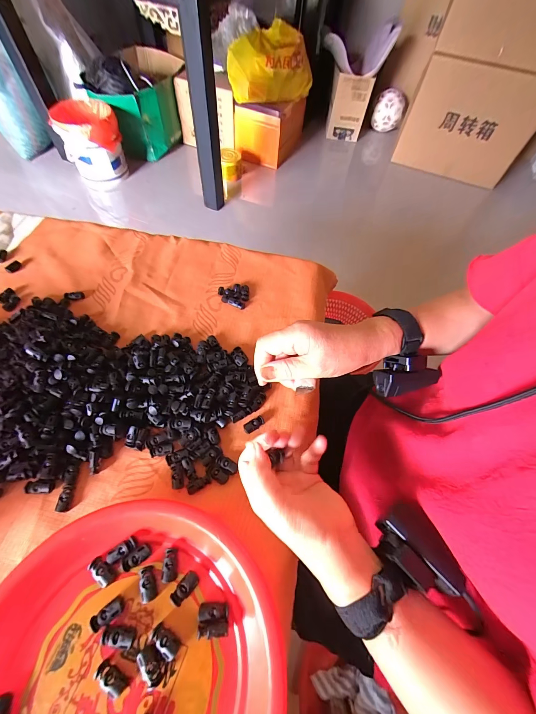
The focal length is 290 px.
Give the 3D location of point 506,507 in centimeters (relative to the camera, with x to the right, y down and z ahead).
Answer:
(16.1, 10.2, 19.3)

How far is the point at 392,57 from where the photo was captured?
1765 millimetres

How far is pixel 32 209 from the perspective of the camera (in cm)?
163.1

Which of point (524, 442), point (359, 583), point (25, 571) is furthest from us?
point (25, 571)

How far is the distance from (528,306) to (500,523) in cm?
16.9

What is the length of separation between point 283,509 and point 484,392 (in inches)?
7.58

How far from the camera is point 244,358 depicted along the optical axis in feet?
1.322

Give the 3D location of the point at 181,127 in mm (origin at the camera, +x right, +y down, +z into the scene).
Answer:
(-459, -1213, 1510)

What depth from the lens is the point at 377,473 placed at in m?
0.340

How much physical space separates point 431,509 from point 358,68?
8.690 feet

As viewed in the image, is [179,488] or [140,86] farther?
[140,86]

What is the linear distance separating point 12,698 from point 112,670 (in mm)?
80

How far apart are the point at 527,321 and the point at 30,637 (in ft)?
1.624

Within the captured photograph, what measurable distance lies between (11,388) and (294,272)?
442mm

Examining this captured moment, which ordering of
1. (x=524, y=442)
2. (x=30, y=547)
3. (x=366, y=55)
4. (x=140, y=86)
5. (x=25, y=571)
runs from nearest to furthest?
(x=524, y=442), (x=25, y=571), (x=30, y=547), (x=140, y=86), (x=366, y=55)

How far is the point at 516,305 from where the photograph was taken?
0.816 feet

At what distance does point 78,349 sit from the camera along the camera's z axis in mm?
388

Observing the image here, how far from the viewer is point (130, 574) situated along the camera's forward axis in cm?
27.5

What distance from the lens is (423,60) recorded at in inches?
74.00

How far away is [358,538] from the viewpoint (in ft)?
0.810

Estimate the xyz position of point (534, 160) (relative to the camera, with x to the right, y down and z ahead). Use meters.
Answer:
(1.611, -1.189, 1.730)

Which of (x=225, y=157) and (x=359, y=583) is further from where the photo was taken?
(x=225, y=157)

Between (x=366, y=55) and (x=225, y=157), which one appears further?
(x=366, y=55)
